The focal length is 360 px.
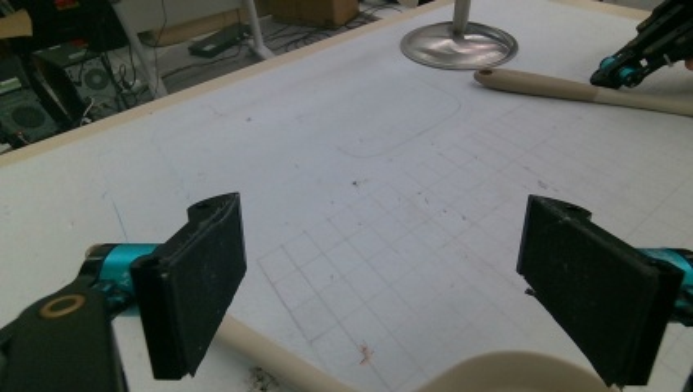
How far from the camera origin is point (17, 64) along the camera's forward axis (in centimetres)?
129.8

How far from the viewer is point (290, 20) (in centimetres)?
234.6

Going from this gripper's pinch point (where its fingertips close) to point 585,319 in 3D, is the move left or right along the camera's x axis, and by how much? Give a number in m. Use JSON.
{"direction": "right", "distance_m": 0.042}

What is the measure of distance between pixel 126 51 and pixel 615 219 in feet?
8.862

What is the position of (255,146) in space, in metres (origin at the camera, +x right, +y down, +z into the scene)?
(-0.087, -0.047, 0.339)

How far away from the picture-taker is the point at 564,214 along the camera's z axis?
83 millimetres

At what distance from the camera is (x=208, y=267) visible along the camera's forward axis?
3.08 inches

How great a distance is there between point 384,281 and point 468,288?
5.1 centimetres

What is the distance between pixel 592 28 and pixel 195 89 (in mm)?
527

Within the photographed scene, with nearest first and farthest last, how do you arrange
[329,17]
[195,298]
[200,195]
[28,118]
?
[195,298], [200,195], [28,118], [329,17]

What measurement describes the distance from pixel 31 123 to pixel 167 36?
128.0 centimetres

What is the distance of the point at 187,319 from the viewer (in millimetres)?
68

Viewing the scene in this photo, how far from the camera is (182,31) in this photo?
2.255m

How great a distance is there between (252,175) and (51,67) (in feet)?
5.027

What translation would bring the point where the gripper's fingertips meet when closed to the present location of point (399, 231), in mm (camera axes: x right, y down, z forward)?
(28, 18, 139)

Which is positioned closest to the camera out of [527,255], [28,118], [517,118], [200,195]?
[527,255]

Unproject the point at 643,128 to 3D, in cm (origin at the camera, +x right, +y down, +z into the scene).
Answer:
(26.4, -6.0, 31.4)

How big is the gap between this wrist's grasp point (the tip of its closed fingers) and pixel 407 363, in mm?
114

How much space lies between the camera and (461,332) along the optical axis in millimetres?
198

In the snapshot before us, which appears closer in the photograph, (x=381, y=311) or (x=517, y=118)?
(x=381, y=311)

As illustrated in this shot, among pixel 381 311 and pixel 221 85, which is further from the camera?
pixel 221 85

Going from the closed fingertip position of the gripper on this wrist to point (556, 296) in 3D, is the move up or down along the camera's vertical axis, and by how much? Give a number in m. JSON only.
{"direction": "down", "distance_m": 0.017}

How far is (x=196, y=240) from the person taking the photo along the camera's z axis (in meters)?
0.074

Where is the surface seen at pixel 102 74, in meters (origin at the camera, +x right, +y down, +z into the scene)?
(-0.959, -0.476, 1.379)

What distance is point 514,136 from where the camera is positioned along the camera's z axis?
1.046 feet

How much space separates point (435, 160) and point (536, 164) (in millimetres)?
82
